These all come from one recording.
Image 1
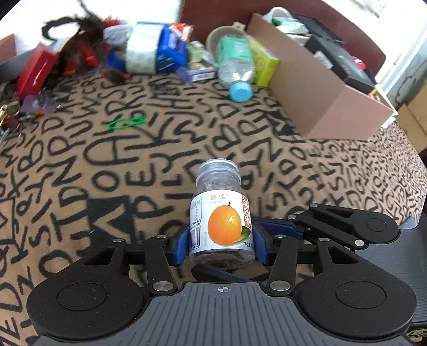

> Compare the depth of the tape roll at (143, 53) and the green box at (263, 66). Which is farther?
The green box.
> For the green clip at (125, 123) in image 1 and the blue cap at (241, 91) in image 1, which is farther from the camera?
The blue cap.
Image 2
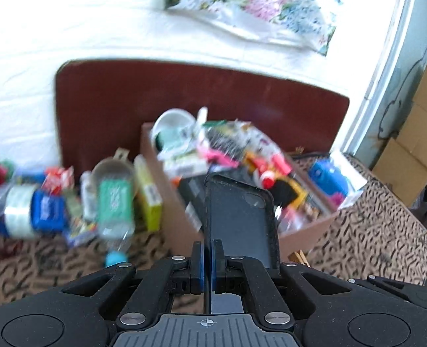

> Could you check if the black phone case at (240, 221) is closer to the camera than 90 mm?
No.
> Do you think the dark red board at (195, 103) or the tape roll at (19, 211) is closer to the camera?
The tape roll.
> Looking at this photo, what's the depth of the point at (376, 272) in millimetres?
421 mm.
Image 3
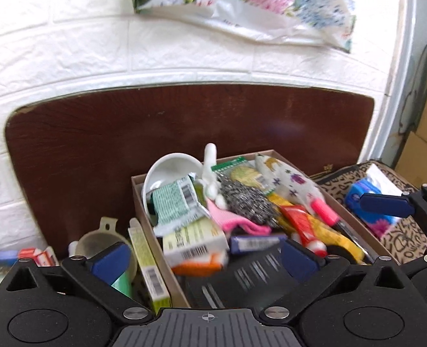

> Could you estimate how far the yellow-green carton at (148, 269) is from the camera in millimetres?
256 mm.
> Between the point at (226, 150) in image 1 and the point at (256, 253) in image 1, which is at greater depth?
The point at (226, 150) in image 1.
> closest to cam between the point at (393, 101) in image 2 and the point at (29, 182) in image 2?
The point at (29, 182) in image 2.
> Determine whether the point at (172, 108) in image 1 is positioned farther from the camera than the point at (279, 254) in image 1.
Yes.
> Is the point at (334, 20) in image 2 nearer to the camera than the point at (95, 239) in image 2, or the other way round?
The point at (95, 239) in image 2.
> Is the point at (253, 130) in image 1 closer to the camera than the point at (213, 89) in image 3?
Yes.
